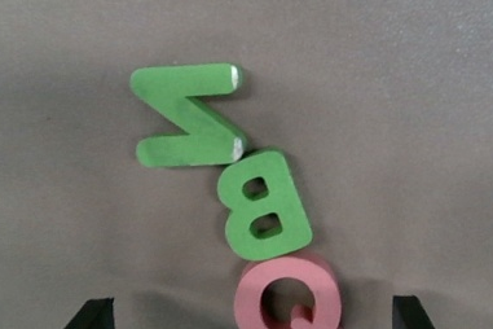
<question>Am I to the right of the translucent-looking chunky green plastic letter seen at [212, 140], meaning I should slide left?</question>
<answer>yep</answer>
